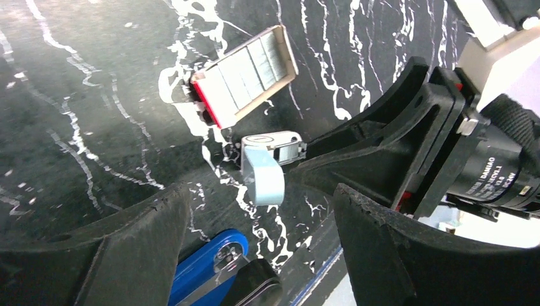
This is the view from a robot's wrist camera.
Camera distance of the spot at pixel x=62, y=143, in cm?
13.6cm

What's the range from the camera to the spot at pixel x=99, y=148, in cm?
14.7cm

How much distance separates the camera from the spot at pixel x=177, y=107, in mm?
170mm

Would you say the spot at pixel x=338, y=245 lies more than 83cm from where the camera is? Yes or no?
no

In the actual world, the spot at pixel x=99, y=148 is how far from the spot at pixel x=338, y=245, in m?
0.300m

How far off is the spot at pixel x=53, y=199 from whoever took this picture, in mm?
139mm

